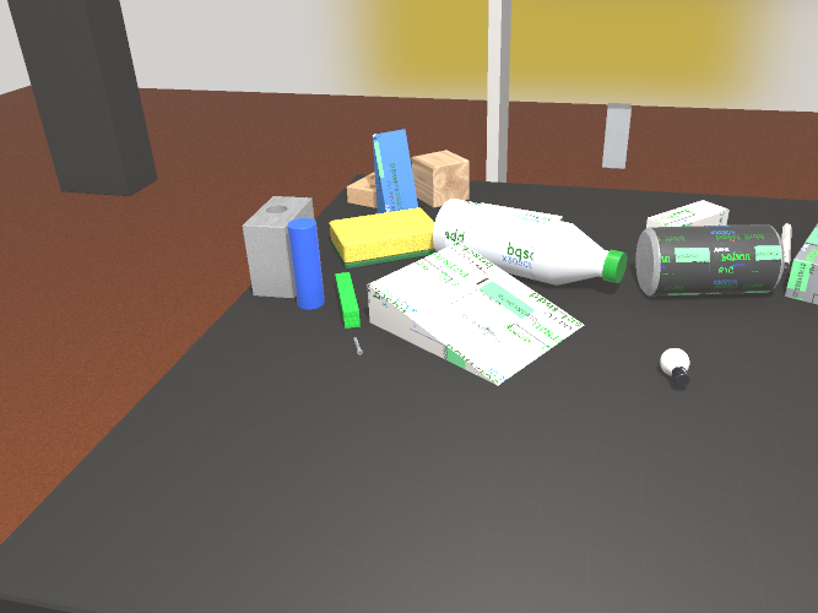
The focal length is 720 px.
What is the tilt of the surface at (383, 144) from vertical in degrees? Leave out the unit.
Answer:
16
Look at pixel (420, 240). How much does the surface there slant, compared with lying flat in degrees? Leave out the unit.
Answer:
89
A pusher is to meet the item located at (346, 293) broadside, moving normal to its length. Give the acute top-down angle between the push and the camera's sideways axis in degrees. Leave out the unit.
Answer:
9
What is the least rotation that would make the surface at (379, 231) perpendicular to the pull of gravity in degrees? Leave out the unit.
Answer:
0
